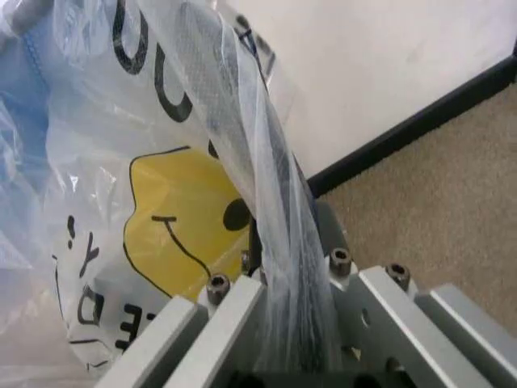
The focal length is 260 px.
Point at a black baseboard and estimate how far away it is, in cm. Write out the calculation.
Location: (499, 76)
Opposite edges: (411, 117), (422, 135)
Size in pixels = sqrt((422 - 411)^2 + (135 - 117)^2) = 21 px
Real size: about 4.2 cm
Depth = focal length * real size / size in pixels = 260 * 4.2 / 21 = 52.0 cm
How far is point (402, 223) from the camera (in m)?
0.481
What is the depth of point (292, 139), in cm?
48.0
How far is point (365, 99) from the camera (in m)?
0.459
